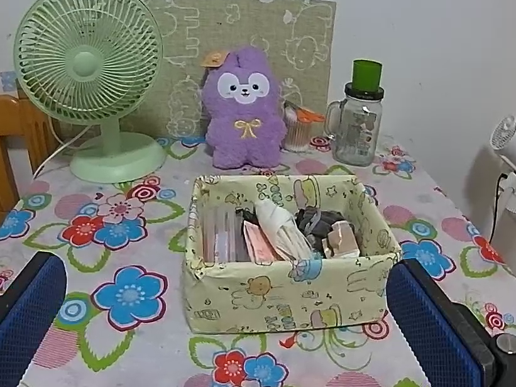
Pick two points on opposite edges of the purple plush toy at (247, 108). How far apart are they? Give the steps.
Physical span ≈ 13.0 cm
Edges: (206, 112), (279, 106)
Span in pixels = √((279 - 206)² + (112 - 106)²) = 73 px
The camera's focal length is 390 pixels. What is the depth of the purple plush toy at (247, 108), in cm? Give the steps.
Depth = focal length × physical span / span in pixels = 390 × 13.0 / 73 = 69.5 cm
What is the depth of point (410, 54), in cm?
74.6
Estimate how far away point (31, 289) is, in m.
0.09
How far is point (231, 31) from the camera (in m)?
0.71
